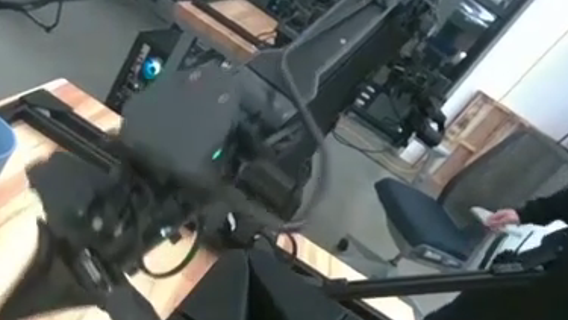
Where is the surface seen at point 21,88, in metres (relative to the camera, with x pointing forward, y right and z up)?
(2.284, -1.294, 0.357)

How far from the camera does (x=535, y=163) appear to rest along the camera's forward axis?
239.6cm

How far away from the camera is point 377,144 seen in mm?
4414

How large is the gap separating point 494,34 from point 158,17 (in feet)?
9.364

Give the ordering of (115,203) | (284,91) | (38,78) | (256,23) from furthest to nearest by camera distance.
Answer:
(38,78), (256,23), (284,91), (115,203)

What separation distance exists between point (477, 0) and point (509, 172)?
2.333 metres

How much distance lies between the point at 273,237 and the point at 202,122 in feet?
1.615

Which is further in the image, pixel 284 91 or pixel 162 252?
pixel 162 252

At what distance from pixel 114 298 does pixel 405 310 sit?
2.243ft

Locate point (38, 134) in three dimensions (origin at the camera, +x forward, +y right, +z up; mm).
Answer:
(667, -353, 38)

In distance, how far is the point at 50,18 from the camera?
3148 mm

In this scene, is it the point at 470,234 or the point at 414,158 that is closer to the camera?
the point at 470,234

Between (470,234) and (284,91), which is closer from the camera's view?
(284,91)

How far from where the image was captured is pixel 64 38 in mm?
3062

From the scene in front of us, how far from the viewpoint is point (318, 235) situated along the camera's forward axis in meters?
2.743

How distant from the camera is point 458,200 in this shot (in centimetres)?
261.7

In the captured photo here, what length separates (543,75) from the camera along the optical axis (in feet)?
13.983

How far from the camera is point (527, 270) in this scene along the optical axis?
664 mm

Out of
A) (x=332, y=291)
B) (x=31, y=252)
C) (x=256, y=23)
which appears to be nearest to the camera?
(x=31, y=252)

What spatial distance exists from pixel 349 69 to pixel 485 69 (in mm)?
4285

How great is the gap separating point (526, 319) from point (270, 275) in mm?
698

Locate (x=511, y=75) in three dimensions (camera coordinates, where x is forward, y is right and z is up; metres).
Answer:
(4.332, 1.816, 0.679)

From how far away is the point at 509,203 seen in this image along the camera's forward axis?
7.861ft
